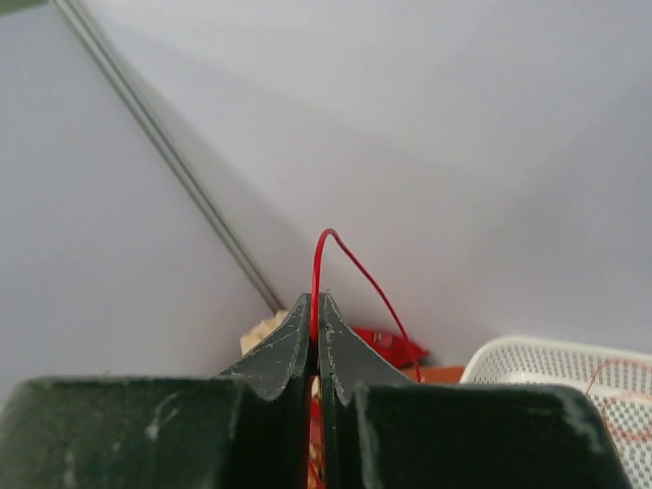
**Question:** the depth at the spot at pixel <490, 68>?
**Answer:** 46.4 cm

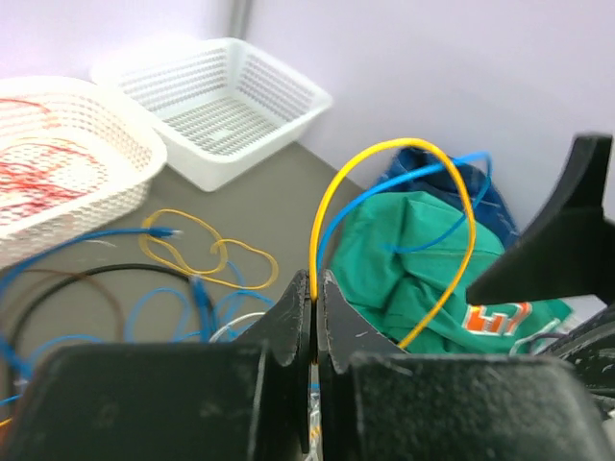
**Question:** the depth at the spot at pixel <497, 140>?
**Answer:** 61.3 cm

